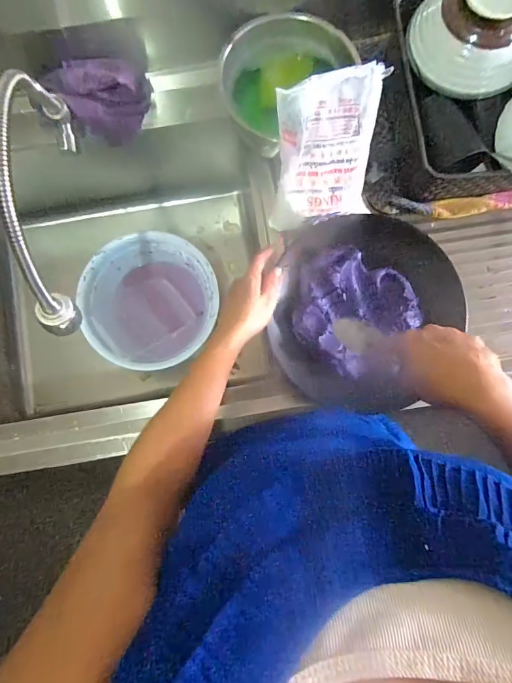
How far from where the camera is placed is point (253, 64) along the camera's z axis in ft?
1.734

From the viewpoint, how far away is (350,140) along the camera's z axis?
1.474 ft

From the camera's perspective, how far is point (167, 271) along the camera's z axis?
746 millimetres

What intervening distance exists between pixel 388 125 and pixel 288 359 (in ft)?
1.159

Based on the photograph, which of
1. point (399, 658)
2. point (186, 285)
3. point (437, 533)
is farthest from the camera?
point (186, 285)

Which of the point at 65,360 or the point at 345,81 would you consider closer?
the point at 345,81

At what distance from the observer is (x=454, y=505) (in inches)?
8.51

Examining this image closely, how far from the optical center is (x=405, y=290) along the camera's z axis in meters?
0.520

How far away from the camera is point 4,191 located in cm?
34.0

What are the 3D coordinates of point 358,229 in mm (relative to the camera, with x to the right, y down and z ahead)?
(153, -168, 568)

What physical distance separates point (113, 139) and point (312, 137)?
30.3 cm

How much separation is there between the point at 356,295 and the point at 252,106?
0.319 metres

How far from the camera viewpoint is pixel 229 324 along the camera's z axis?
0.455 meters

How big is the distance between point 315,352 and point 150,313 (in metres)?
0.358

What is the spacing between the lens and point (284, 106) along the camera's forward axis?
0.402 metres

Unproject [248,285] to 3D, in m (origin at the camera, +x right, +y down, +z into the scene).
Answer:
(-0.009, -0.070, 0.475)

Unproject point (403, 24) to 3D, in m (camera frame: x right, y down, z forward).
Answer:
(0.191, -0.410, 0.490)

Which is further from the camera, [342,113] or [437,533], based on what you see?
[342,113]

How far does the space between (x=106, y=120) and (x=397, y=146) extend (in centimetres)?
41.5

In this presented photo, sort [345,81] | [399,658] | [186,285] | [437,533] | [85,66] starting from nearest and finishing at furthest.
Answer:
[399,658] < [437,533] < [345,81] < [85,66] < [186,285]

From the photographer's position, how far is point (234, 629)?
0.168 meters

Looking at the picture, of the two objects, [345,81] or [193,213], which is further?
[193,213]

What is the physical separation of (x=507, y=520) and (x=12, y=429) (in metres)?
0.774
